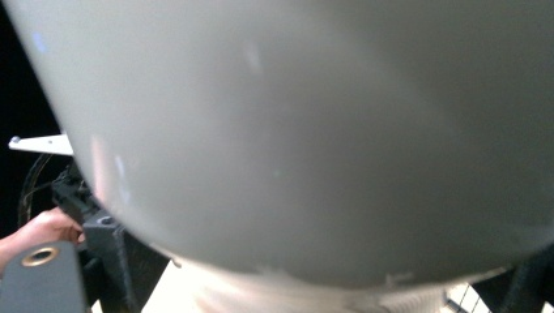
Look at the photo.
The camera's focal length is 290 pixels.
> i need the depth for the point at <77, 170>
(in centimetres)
Roughly 34 cm
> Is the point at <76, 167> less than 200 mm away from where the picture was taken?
No
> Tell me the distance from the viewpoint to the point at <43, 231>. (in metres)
Roughly 0.34 m
